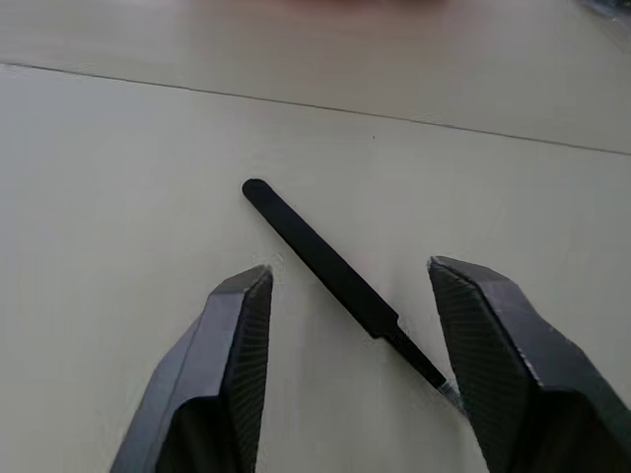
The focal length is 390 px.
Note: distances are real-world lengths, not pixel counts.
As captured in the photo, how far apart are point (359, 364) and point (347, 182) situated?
0.069 meters

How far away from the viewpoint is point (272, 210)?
0.457ft

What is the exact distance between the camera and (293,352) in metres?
0.115

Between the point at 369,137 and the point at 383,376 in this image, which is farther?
the point at 369,137

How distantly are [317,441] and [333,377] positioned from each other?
17mm

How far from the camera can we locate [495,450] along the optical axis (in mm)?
67

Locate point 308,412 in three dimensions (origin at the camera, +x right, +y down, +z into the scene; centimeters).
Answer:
(-0.2, 4.8, 10.6)

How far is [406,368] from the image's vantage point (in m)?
0.113

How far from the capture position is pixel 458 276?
82mm

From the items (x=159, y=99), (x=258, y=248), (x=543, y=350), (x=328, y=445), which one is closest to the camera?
(x=543, y=350)

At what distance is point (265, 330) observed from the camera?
0.273ft

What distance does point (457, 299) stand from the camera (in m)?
0.081

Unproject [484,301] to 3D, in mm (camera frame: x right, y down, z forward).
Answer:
(31, 12, 70)

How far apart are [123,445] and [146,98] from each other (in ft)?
0.516

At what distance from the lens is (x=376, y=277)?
0.424 ft

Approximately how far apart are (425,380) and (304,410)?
3.6 cm

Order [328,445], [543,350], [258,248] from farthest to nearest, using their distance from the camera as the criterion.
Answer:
[258,248]
[328,445]
[543,350]

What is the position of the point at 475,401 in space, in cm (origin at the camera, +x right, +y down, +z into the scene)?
(3.1, 3.2, 7.3)

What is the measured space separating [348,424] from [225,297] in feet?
0.186

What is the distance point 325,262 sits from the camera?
129mm

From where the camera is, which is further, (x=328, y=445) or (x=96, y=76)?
(x=96, y=76)

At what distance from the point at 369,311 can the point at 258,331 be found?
53 mm
